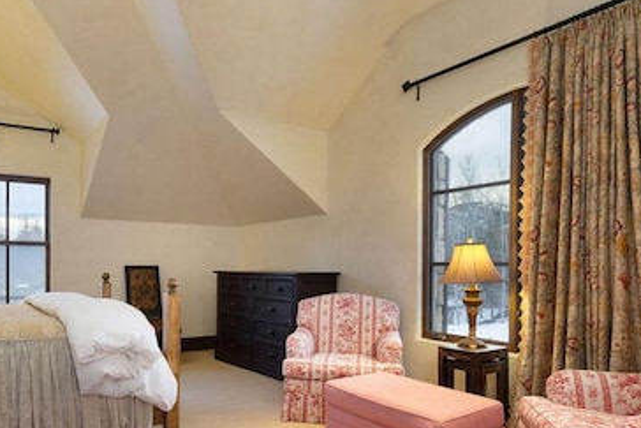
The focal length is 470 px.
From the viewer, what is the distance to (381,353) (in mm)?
3467

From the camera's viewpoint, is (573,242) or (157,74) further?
(157,74)

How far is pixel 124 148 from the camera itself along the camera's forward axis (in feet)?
14.8

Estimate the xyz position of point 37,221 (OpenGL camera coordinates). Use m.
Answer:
(-3.16, -0.06, -4.84)

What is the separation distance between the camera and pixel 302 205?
4995 mm

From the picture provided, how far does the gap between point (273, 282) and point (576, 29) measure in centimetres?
292

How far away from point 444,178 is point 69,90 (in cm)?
339

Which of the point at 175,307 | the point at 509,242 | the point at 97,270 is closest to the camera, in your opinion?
the point at 175,307

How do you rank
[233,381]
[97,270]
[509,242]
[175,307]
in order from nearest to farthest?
[175,307] < [509,242] < [233,381] < [97,270]

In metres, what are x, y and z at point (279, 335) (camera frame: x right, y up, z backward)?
(-0.42, -1.18, -4.50)

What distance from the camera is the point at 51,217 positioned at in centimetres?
487

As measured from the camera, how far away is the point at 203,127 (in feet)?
14.7

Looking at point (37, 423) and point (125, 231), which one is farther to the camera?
point (125, 231)

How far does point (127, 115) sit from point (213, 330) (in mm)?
2952

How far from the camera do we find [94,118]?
4444 mm

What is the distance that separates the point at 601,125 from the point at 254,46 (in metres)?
2.38

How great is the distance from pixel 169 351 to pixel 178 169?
2.78m

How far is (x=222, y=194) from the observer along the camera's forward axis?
5.50 meters

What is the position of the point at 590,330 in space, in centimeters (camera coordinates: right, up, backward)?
(145, -66, -290)

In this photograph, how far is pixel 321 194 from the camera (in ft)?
16.0

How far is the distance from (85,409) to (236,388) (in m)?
2.01

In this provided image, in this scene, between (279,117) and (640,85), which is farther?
(279,117)

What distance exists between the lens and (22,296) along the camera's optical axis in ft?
15.2
